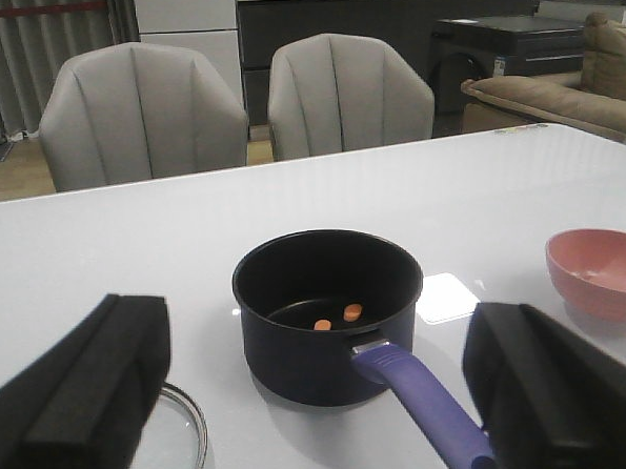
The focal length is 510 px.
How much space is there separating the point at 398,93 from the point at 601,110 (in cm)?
58.2

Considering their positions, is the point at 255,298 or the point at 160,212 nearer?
the point at 255,298

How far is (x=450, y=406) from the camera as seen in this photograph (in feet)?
1.01

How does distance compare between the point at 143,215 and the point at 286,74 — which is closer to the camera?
the point at 143,215

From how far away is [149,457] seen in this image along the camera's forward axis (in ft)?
1.33

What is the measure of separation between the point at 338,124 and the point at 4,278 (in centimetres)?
100.7

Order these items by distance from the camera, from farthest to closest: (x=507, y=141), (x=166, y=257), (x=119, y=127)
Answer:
(x=119, y=127), (x=507, y=141), (x=166, y=257)

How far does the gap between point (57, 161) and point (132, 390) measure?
4.015 ft

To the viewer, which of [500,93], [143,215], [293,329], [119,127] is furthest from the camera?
[500,93]

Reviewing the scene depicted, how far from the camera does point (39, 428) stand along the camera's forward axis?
0.236 ft

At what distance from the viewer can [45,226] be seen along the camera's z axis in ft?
2.49

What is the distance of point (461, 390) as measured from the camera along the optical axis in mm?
454

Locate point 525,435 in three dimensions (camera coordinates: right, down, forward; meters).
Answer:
(0.033, 0.031, 0.081)

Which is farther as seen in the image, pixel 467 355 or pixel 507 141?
pixel 507 141

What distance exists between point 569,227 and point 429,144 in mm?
396

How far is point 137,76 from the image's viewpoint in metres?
1.30

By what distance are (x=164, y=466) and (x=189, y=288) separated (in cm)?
23.7

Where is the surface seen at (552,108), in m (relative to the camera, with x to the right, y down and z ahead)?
(0.749, -0.393, 1.603)

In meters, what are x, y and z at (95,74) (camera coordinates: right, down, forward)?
(-0.525, -0.387, 1.242)

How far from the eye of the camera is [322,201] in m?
0.81

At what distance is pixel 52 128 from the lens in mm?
1149

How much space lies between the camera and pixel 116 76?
127.0 centimetres

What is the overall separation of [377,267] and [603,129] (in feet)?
4.02
